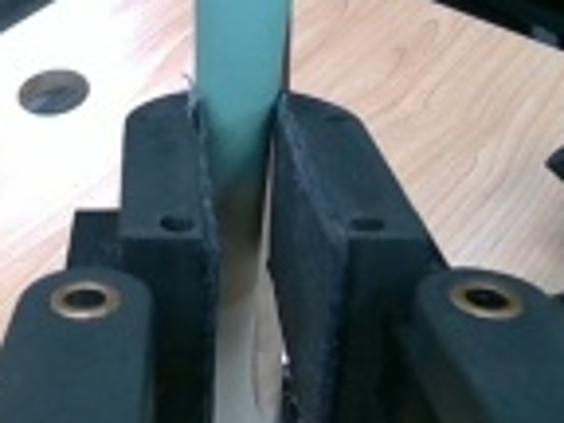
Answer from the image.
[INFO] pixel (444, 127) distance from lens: 55.3cm
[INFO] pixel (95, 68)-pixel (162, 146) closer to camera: pixel (162, 146)
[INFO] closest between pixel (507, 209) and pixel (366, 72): pixel (507, 209)
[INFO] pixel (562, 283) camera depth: 47.6cm
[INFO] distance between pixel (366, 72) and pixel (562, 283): 19.5cm
